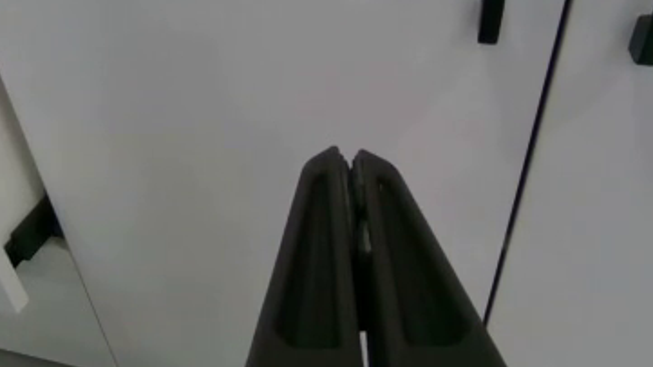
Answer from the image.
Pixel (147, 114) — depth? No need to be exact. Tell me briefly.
Depth: 44 centimeters.
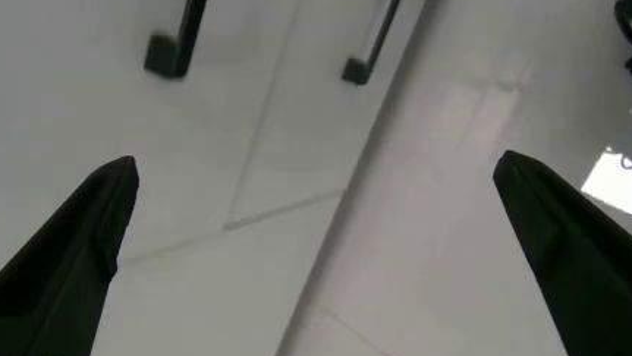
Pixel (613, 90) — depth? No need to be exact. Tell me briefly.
Depth: 53 centimeters.
